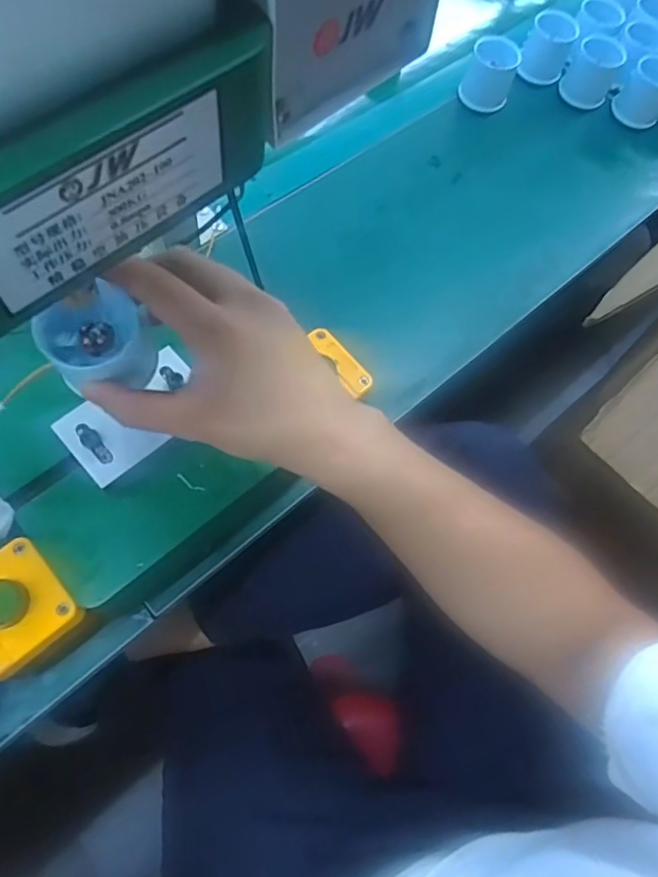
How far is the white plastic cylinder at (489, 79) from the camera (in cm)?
65.9
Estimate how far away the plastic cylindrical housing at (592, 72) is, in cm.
67.6
